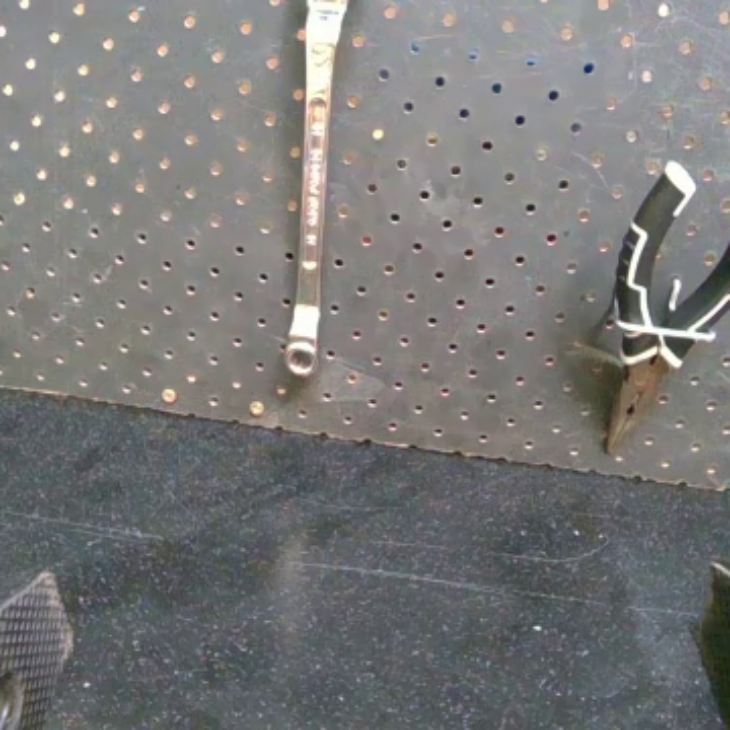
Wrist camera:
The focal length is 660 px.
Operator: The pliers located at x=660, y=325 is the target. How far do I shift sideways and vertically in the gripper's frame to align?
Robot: The gripper should go 4.9 in right and 1.8 in down.
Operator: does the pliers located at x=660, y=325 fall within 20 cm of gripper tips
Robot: no
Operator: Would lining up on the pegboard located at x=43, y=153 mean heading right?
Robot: no
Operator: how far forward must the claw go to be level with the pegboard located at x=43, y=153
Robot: Looks like 10.3 in.
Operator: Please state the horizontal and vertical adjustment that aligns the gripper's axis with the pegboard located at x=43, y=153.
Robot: Go 7.1 in left and 0.9 in up.
